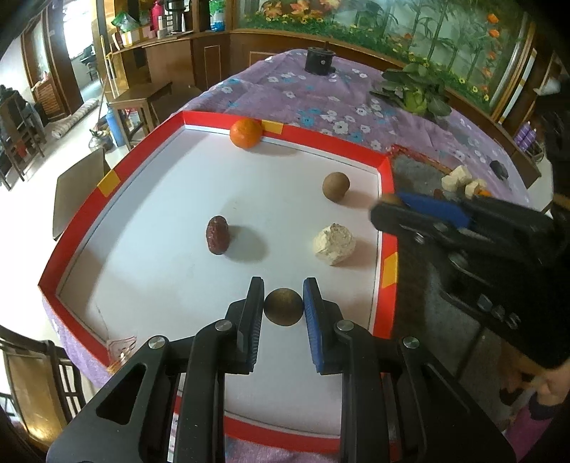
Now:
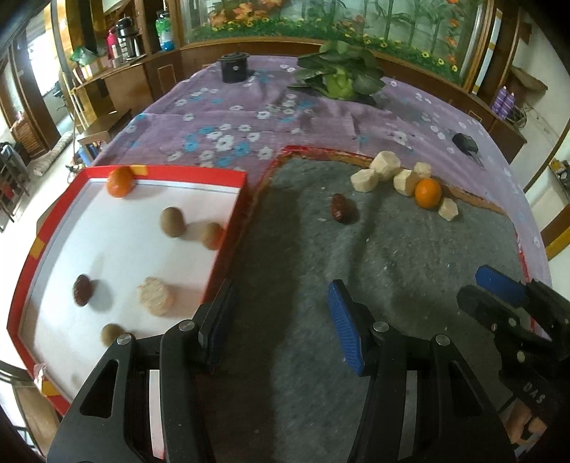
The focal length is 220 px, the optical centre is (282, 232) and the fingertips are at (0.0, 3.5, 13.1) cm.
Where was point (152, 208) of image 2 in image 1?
[291, 167]
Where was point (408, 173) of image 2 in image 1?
[475, 184]
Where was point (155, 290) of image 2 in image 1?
[344, 236]
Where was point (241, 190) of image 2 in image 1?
[379, 171]
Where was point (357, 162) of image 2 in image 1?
[441, 169]
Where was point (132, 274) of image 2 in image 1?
[289, 224]
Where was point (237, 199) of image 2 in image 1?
[379, 178]
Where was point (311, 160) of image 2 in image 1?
[413, 160]
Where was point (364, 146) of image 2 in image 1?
[441, 158]
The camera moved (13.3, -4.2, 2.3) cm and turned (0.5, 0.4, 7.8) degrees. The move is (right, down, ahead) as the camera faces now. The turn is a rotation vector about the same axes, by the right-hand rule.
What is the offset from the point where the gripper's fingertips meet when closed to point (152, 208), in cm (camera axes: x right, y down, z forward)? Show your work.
Match in image 1: (291, 167)
Lens distortion: too large to triangulate
Depth: about 19.7 cm
Right of the camera: about -13.4 cm
Down from the camera: about -2.5 cm
From the fingertips = (right, down, depth) - fingertips = (-13.4, -2.5, 19.7) - (0.0, 3.5, 13.1) = (-13.4, -6.0, 6.6) cm
Would closing now pinch that exact spot? no
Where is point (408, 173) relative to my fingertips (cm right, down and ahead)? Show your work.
Match in image 1: (475, 184)
Lens distortion: too large to triangulate
Depth: about 19.9 cm
Right of the camera: about 13.3 cm
Down from the camera: about -6.2 cm
From the fingertips = (right, down, depth) - fingertips = (13.3, -6.2, 19.9) - (0.0, 3.5, 13.1) = (13.3, -9.7, 6.8) cm
Would closing now pinch that exact spot? no
